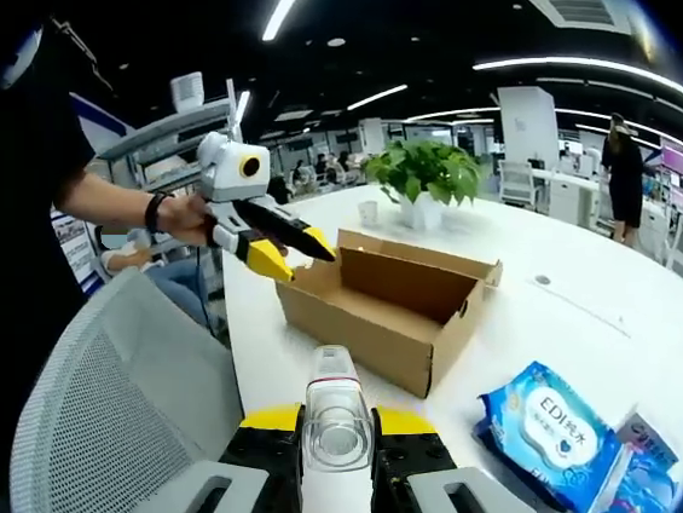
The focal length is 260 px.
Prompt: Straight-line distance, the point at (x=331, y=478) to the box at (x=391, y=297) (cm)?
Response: Best guess: 32.4 cm.

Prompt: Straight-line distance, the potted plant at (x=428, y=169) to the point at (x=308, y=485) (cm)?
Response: Best guess: 76.7 cm.

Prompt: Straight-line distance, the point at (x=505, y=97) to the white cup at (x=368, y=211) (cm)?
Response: Best guess: 582.1 cm.

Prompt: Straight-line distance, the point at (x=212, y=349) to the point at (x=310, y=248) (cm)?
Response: Best guess: 24.6 cm.

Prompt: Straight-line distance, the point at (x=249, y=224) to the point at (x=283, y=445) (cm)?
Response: Best guess: 27.2 cm.

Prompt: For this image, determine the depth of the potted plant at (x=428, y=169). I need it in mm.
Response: 697 mm or so.

